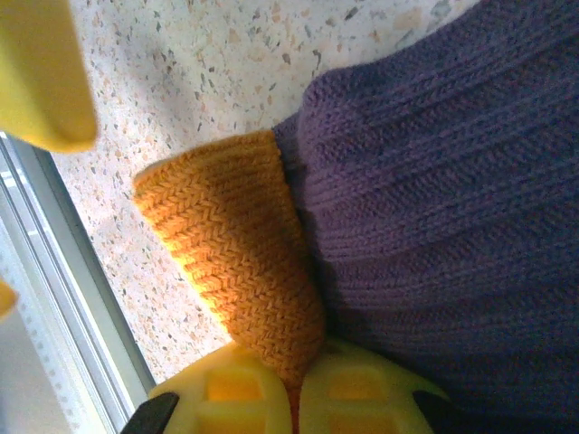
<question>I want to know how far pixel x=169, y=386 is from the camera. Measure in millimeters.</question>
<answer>65</answer>
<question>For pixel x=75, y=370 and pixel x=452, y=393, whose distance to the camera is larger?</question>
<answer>pixel x=75, y=370</answer>
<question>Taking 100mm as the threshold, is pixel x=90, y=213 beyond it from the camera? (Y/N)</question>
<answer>Y</answer>
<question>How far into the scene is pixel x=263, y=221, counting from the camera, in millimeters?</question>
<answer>72</answer>
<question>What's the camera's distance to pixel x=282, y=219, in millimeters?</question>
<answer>75</answer>
